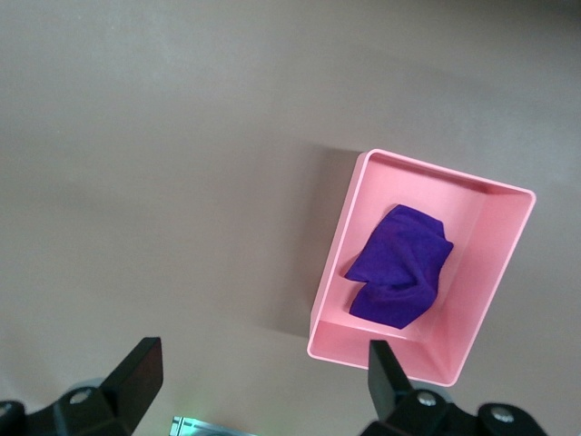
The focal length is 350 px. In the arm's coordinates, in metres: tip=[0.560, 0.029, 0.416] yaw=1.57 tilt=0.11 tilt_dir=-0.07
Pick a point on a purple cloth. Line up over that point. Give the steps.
Purple cloth: at (402, 258)
Going straight down, the gripper lands at: (285, 199)
Error right in the image ≈ 0.187 m
Error up in the image ≈ -0.094 m
Image right, in the arm's axes = (cos(yaw), sin(yaw)) = (cos(1.57), sin(1.57)) = (0.001, 1.000)
Image up, in the arm's axes = (-sin(yaw), cos(yaw)) = (-1.000, 0.001)
Move = error right × image right + error up × image up = 0.187 × (0.001, 1.000) + (-0.094) × (-1.000, 0.001) = (0.094, 0.187) m
New position = tip + move = (0.560, 0.029) + (0.094, 0.187) = (0.654, 0.216) m
Distance to move = √(0.094² + 0.187²) = 0.209 m
Already lined up (within 0.02 m)? 0.209 ≥ 0.02, so no
